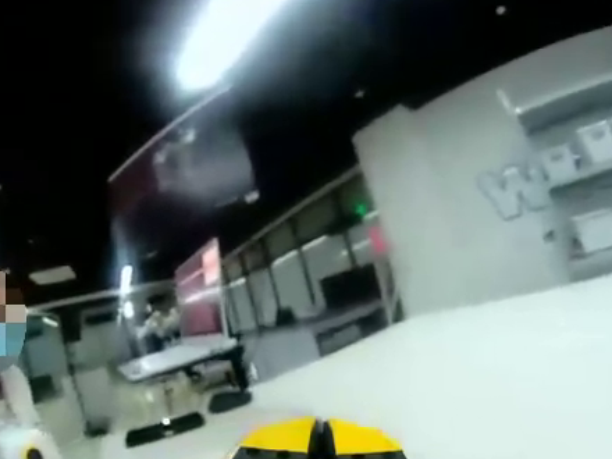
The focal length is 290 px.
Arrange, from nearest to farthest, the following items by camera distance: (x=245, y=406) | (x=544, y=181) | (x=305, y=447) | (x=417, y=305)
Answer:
(x=305, y=447), (x=245, y=406), (x=544, y=181), (x=417, y=305)

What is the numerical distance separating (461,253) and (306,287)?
2.67 m

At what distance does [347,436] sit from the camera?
0.08 m

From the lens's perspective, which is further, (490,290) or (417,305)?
(417,305)

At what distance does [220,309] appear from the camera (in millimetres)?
630

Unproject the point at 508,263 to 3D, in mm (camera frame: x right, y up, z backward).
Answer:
(1811, -228, -2190)

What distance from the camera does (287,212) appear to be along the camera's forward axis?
16.052 feet

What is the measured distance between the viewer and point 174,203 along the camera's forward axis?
2.410 ft

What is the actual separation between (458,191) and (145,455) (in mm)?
2929

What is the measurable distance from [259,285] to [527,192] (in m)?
4.54

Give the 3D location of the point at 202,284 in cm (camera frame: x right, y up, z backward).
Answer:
(-26.8, -13.5, -72.0)

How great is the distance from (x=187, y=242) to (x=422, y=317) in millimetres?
918

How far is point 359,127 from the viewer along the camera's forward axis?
3.25 meters

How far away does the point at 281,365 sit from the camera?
7.864 ft

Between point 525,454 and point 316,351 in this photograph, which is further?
point 316,351

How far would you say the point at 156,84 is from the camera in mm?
1959

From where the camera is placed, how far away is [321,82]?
264.3cm

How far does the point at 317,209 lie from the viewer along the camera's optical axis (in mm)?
4498

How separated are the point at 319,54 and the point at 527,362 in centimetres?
265.9

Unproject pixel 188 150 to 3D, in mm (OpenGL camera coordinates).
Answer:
(-311, 221, -731)

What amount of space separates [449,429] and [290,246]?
4638mm

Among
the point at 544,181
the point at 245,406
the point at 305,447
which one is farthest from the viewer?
the point at 544,181

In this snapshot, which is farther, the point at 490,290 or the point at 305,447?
the point at 490,290
